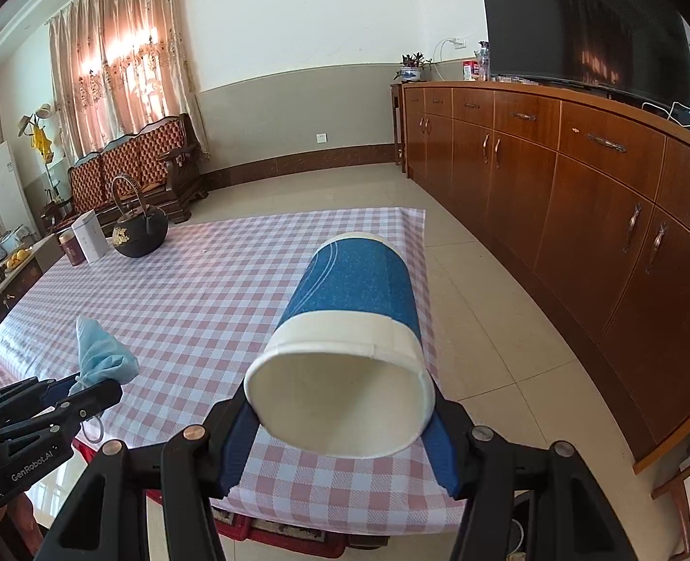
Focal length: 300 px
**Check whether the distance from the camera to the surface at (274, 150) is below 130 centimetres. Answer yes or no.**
no

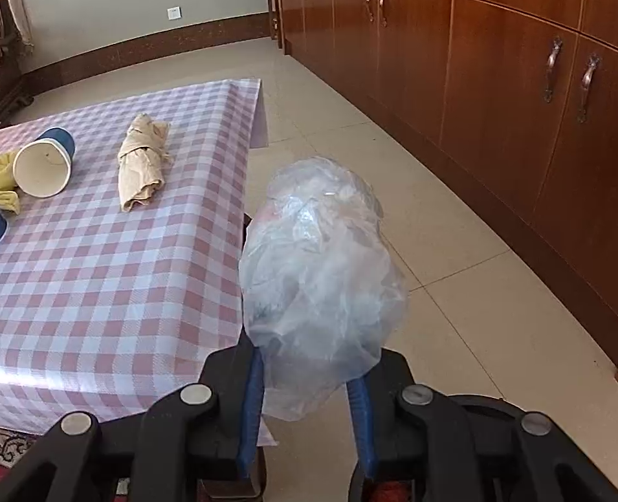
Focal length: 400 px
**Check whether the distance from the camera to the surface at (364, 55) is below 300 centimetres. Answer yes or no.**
yes

